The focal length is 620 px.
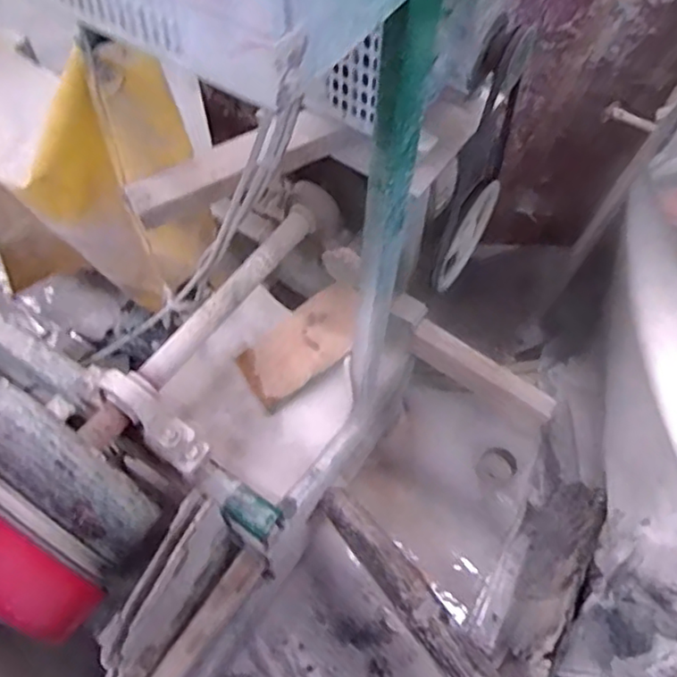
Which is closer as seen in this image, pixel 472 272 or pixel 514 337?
pixel 514 337

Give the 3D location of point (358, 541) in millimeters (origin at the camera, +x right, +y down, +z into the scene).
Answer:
(34, 346, 1055)

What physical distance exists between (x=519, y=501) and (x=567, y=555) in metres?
0.212

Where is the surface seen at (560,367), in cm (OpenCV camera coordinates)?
(53.3, 7.0, 148.9)

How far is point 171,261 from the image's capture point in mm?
1005

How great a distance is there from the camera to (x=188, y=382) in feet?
3.573

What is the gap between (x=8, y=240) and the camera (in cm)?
123.2

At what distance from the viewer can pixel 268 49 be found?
0.337 m

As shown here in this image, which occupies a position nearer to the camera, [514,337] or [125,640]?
[125,640]

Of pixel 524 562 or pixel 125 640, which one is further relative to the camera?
pixel 524 562

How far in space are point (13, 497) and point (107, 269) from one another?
1.769ft

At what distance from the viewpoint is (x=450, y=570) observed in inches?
52.18

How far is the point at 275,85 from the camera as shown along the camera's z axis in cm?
35.7

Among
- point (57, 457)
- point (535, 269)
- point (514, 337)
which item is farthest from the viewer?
point (535, 269)

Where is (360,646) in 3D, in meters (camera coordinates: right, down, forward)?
(0.044, 0.617, 1.242)

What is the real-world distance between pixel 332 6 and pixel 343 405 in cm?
73.9

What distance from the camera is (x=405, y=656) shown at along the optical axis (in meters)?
1.225

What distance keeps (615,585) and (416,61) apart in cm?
80.2

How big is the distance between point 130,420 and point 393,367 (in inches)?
19.30

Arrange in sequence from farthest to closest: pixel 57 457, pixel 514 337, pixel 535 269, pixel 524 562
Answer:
1. pixel 535 269
2. pixel 514 337
3. pixel 524 562
4. pixel 57 457

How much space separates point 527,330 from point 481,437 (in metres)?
0.312

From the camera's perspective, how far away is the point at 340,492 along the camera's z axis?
1123 mm

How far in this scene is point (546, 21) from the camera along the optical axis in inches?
44.05
